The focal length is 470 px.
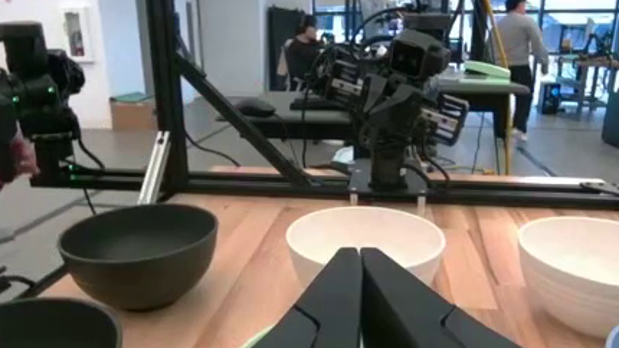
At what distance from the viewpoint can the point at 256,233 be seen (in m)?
0.639

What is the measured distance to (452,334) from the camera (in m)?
0.065

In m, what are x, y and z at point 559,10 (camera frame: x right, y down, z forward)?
(2.576, -1.681, 4.751)

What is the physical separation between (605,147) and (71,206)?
4.942m

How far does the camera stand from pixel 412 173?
2.583ft

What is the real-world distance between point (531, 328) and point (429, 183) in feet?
1.198

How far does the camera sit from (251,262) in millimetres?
552

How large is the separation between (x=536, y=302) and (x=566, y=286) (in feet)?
0.311

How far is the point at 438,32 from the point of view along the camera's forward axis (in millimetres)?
629

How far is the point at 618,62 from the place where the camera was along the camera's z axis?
14.072ft

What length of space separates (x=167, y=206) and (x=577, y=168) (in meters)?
4.011

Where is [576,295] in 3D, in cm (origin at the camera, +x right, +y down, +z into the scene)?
(21.8, 9.9, 37.0)

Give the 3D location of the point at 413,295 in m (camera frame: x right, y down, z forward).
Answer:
(0.018, 0.021, 0.078)

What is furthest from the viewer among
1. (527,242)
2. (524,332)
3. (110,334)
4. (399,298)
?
(527,242)

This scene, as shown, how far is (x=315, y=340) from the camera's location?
0.064m

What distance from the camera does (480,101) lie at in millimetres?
1150

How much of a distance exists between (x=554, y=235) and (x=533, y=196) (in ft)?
0.900

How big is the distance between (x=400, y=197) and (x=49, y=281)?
500 millimetres

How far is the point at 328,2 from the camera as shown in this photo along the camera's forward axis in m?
4.939

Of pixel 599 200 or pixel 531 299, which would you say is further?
pixel 599 200

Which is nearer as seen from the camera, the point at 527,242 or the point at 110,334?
the point at 110,334

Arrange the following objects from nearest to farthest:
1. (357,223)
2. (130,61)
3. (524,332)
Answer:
(524,332) < (357,223) < (130,61)

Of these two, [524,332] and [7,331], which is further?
[524,332]
